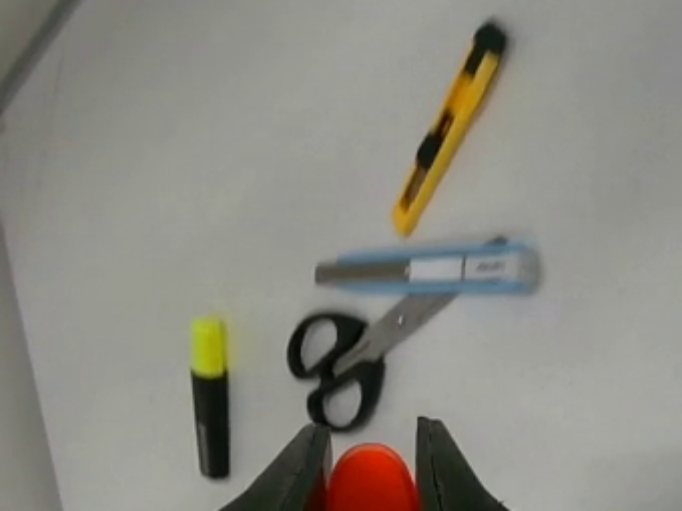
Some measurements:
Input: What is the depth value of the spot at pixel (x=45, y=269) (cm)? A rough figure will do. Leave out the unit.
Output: 73
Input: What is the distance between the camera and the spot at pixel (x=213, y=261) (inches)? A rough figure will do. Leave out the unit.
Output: 20
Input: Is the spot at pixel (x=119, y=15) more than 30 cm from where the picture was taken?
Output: yes
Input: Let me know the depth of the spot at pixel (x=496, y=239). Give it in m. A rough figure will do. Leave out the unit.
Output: 0.32
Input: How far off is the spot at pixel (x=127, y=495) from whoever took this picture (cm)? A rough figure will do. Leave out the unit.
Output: 64
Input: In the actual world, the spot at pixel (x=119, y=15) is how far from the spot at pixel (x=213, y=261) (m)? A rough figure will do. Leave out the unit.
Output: 0.19
